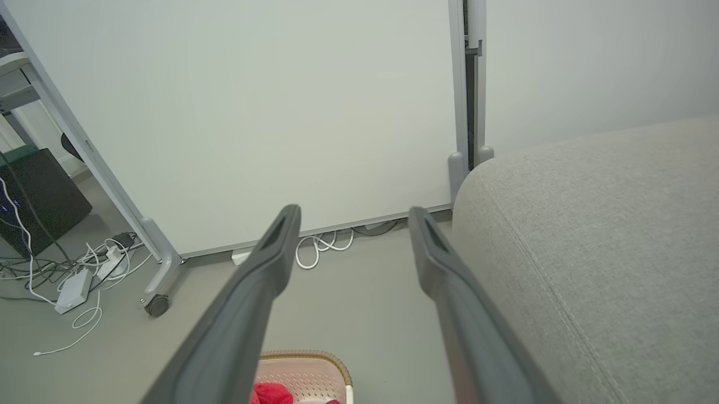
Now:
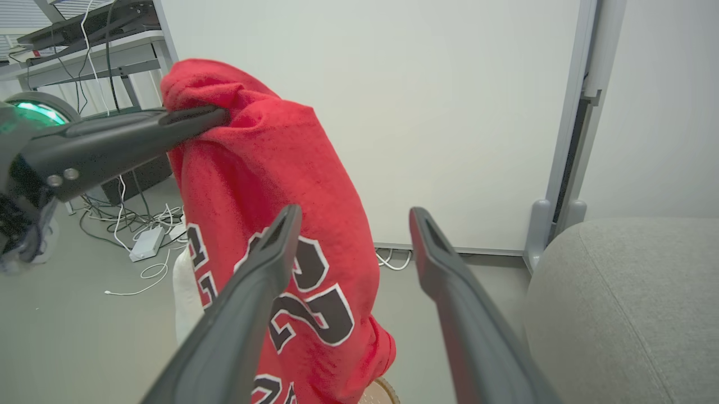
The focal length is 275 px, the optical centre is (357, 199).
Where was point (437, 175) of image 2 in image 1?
[356, 150]
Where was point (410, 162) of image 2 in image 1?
[327, 142]
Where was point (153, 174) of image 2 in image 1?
[66, 215]
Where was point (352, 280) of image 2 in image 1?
moved
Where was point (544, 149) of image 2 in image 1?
[445, 105]
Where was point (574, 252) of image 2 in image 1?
[475, 191]
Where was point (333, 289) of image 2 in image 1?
moved
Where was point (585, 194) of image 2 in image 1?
[489, 140]
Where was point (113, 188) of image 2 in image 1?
[20, 242]
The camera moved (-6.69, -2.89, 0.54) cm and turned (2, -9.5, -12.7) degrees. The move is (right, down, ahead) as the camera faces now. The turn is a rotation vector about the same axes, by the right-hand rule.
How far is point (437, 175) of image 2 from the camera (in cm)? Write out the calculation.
In image 1: (356, 150)
Lens distortion: small
With the camera's turn undone = (356, 150) rotated by (-2, 9.5, 12.7) degrees = (411, 165)
Parallax in x = 411 − 437 = -26 px
Pixels from centre = 411 − 357 = 54 px
Depth = (focal length × move right − pixels from centre × move ahead) / parallax = (275 × (-6.69) − 54 × 0.54) / (-26) = (-1839.75 − 29.16) / (-26) = -1868.91 / (-26) = 71.9 cm
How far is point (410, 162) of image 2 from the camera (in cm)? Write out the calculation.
In image 1: (327, 142)
Lens distortion: small
With the camera's turn undone = (327, 142) rotated by (-2, 9.5, 12.7) degrees = (385, 152)
Parallax in x = 385 − 410 = -25 px
Pixels from centre = 385 − 357 = 28 px
Depth = (focal length × move right − pixels from centre × move ahead) / parallax = (275 × (-6.69) − 28 × 0.54) / (-25) = (-1839.75 − 15.12) / (-25) = -1854.87 / (-25) = 74.2 cm
